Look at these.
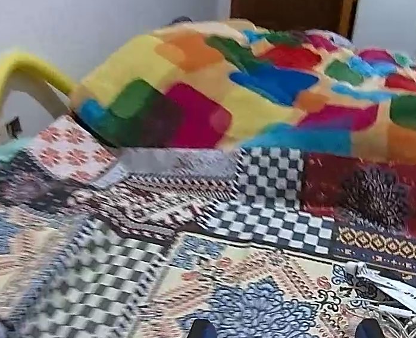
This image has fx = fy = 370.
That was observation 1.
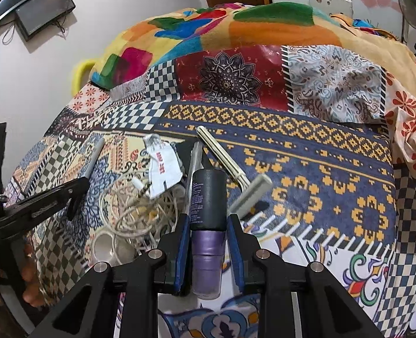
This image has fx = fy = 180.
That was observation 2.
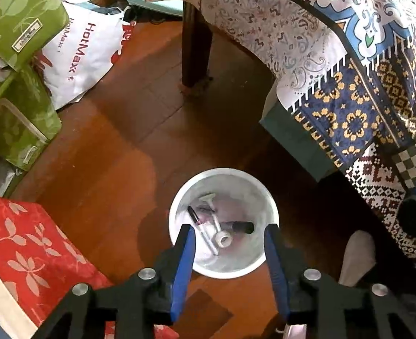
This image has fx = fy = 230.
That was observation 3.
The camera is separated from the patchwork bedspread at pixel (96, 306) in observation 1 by 34.1 centimeters.
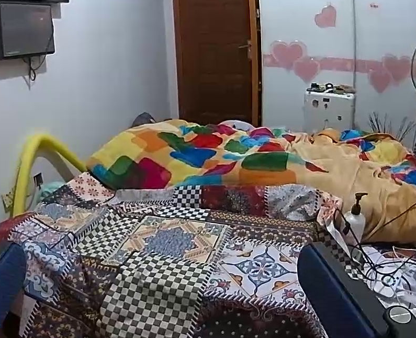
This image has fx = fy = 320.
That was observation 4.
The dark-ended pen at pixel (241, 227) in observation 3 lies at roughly 49.9 centimeters from the camera.
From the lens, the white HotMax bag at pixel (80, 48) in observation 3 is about 48.9 centimeters away.
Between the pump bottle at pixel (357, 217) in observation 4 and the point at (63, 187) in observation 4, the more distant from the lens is the point at (63, 187) in observation 4.
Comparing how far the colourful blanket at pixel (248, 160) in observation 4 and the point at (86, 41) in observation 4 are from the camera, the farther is the point at (86, 41) in observation 4.
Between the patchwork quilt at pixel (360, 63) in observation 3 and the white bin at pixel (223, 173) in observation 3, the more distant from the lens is the white bin.
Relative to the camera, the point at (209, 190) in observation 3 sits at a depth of 49.3 centimeters.
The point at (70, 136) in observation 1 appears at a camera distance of 68.9 centimeters.
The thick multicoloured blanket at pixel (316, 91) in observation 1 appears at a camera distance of 67.0 centimeters.
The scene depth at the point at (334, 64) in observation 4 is 232.4 centimeters.
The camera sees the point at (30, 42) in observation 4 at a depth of 137.4 centimeters.
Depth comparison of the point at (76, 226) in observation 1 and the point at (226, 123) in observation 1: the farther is the point at (226, 123) in observation 1.
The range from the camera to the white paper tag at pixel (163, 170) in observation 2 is 13.7 centimeters.
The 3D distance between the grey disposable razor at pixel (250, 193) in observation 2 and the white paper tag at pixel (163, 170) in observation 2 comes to 6.7 centimeters.
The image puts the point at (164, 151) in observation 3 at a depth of 58.9 centimeters.
